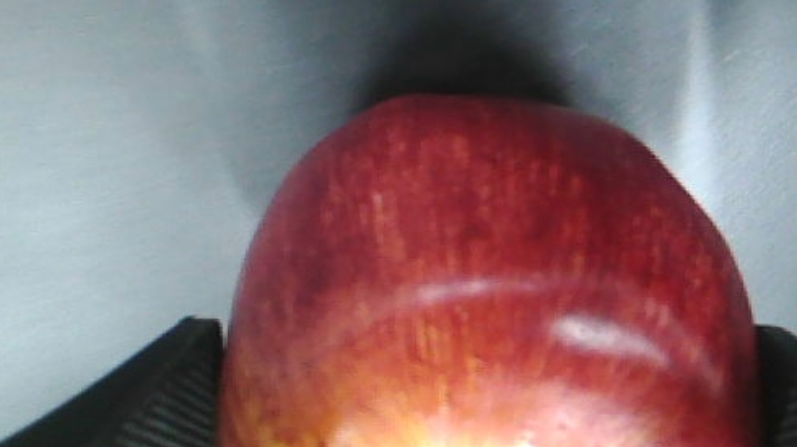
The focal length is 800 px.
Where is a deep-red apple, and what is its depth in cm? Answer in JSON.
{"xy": [490, 392], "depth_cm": 8.5}
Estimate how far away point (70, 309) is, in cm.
17.1
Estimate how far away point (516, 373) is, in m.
0.086
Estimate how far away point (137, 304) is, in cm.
17.0
